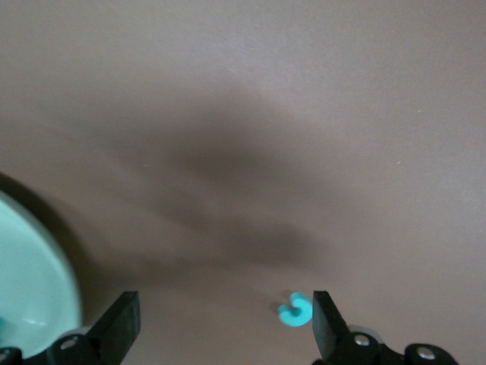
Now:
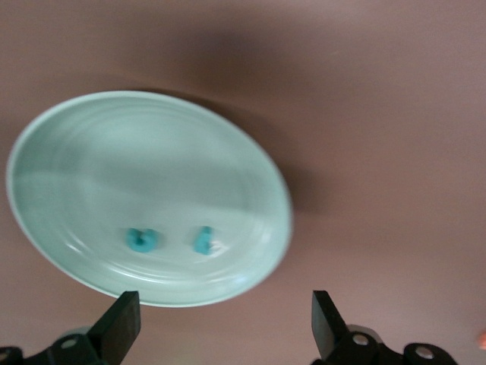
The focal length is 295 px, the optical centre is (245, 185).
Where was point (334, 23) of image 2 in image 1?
[146, 144]
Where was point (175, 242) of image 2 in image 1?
out of view
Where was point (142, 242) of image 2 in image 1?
out of view
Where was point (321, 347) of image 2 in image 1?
on the gripper
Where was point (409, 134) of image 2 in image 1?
[223, 257]
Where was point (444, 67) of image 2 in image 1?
[248, 202]
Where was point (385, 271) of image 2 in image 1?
out of view
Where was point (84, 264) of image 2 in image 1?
out of view
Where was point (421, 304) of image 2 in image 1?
out of view
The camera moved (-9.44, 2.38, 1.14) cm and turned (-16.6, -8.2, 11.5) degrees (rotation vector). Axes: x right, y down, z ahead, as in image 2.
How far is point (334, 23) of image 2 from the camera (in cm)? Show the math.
Match in image 1: (146, 144)
Lens distortion: small
Without the rotation = (146, 144) rotated by (16.6, 8.2, -11.5) degrees = (170, 73)
Parallax in x = 170 − 334 = -164 px
Pixels from centre = 170 − 245 = -75 px
Depth = (focal length × move right − pixels from centre × move ahead) / parallax = (295 × (-9.44) − (-75) × 1.14) / (-164) = (-2784.8 − (-85.5)) / (-164) = -2699.3 / (-164) = 16.5 cm
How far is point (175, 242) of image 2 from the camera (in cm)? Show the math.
Match in image 1: out of view, so can't triangulate
Estimated depth ≈ 25.3 cm
